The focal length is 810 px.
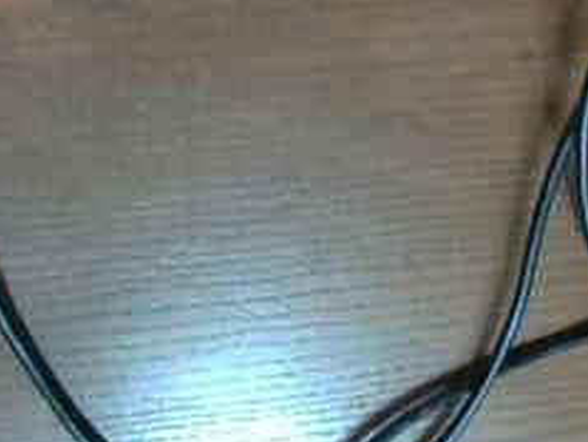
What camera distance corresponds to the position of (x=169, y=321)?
24.0 centimetres

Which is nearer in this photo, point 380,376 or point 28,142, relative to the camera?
point 28,142

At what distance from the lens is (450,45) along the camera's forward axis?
0.23 metres

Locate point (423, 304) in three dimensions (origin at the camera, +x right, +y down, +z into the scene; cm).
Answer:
(4.0, 2.6, 24.8)

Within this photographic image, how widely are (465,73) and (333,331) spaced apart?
0.09 meters

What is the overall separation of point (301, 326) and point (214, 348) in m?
0.03

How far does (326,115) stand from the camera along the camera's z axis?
23.4 cm

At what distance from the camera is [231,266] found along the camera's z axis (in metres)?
0.24

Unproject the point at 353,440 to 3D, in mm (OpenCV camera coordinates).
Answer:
(19, 70, 253)

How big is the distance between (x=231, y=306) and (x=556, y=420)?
11.6cm

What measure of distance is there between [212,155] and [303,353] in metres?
0.06

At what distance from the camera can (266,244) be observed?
0.24 meters

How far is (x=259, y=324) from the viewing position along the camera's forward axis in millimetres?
243

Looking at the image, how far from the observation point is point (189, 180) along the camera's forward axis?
23.3cm

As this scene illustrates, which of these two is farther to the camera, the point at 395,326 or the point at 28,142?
the point at 395,326

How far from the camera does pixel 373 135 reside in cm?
23.6

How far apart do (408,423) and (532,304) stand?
0.183ft

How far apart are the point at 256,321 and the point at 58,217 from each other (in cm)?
6.0

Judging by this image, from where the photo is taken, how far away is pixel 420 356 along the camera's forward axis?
25.1 cm

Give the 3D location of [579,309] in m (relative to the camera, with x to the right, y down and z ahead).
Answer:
(0.094, 0.029, 0.254)
